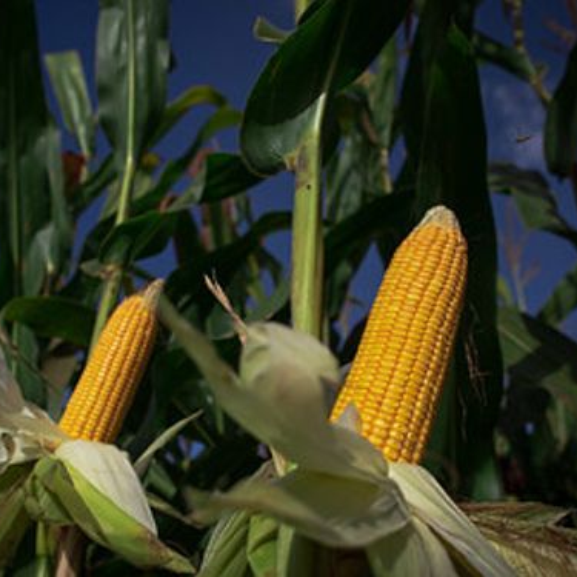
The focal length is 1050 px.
the ripe yellow corn near 408,339 measured width:
5.6 cm
the green husk leaf near 282,396 est. width:
5.4 cm
depth at the ripe yellow corn near 408,339:
66.7 cm
distant one of the plant stem near 306,239, the green husk leaf near 282,396:
The plant stem
width of the plant stem near 306,239:
2.0 cm
